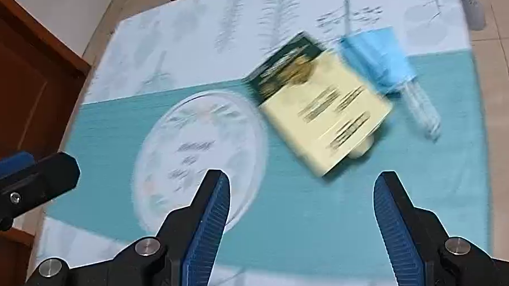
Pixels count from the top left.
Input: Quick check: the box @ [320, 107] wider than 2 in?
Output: Yes
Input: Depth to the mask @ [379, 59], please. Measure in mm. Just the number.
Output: 374
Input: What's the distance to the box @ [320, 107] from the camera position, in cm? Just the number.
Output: 35.5
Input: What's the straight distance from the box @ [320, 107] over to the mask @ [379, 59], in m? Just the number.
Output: 0.086
